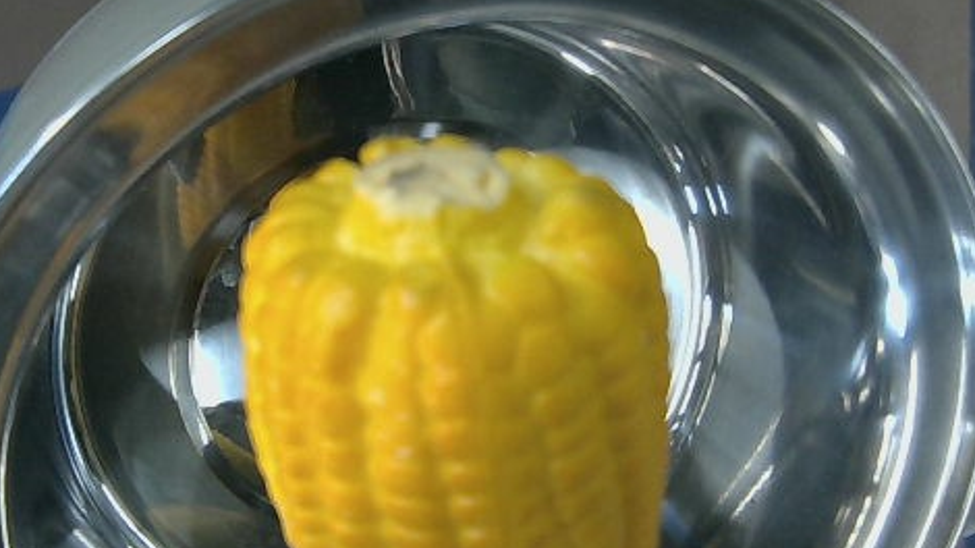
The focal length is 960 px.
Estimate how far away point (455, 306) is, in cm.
10.7
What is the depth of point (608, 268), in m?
0.11
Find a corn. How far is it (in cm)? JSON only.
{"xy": [453, 310], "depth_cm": 10.7}
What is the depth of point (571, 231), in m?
0.11
